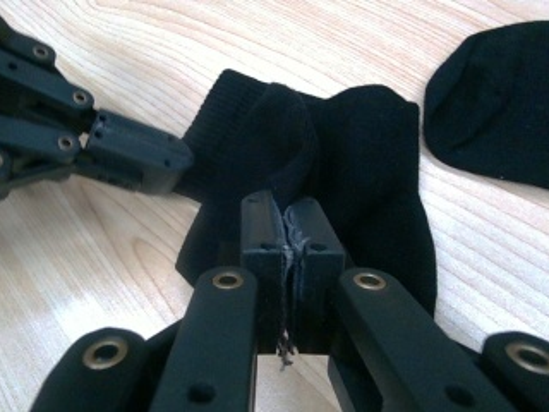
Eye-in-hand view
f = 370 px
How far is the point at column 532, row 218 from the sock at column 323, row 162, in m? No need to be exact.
About 0.08 m.

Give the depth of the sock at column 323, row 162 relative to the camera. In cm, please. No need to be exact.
About 14 cm.

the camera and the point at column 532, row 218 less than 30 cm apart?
Yep.

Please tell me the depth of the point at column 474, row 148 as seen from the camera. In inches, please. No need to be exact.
About 6 in.

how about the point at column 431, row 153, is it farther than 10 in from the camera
Nope.

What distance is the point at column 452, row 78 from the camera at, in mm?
About 172 mm.

